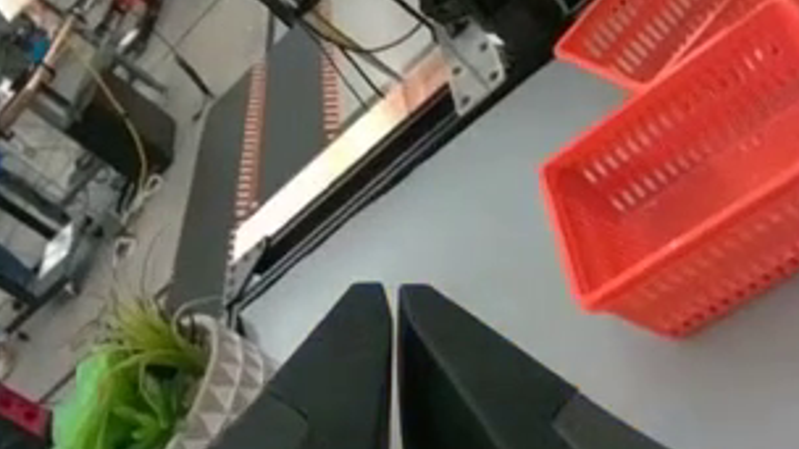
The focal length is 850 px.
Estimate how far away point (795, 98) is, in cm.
44.1
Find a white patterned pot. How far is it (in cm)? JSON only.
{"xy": [240, 368], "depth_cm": 53.4}
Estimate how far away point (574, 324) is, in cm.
49.8
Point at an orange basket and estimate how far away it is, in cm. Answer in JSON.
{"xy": [742, 166], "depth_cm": 45.1}
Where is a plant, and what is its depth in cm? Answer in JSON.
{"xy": [116, 421], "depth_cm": 51.3}
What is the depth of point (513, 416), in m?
0.07
